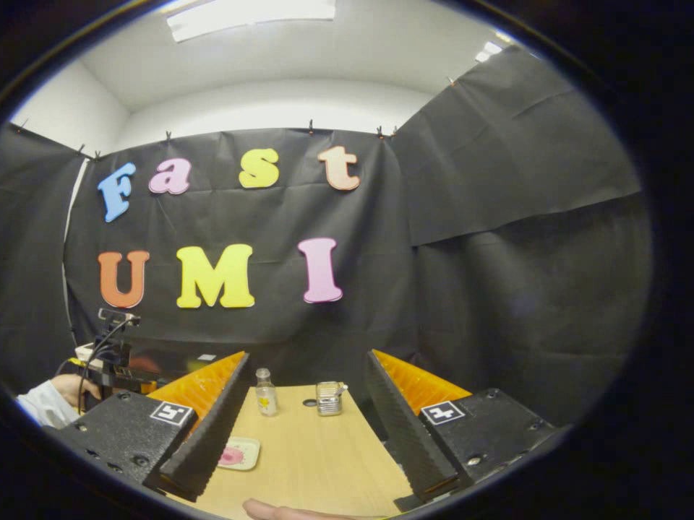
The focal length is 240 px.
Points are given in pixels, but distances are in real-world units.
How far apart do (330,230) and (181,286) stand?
0.729 metres

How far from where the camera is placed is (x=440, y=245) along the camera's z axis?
37.31 inches

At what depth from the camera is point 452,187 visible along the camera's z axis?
2.805 ft

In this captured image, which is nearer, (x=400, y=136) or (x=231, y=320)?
(x=231, y=320)

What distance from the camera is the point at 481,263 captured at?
74.6 centimetres

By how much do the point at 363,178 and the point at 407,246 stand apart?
437 mm

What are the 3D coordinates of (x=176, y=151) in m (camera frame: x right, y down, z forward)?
(-0.856, -0.671, 0.847)

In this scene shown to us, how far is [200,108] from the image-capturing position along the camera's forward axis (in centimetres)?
102.9

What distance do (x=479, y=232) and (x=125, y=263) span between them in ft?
4.970

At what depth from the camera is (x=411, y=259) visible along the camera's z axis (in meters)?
1.111

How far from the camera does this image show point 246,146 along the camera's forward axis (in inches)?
38.16

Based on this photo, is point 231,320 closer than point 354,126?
Yes

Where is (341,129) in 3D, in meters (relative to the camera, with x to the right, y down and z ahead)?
(0.005, -0.855, 1.158)

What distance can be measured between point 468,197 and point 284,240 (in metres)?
0.789

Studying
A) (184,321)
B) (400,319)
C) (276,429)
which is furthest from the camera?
(400,319)

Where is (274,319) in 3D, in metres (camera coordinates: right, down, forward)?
(-0.302, 0.289, 0.920)

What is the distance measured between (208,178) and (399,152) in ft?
3.307

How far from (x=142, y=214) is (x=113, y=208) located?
219mm

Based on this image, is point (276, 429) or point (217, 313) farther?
point (217, 313)

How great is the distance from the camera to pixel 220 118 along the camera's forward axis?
102.2 cm

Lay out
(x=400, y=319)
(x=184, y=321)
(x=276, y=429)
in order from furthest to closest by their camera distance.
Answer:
(x=400, y=319) → (x=184, y=321) → (x=276, y=429)

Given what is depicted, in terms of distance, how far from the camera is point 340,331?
3.255 feet

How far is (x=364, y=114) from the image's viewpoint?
124.1 cm
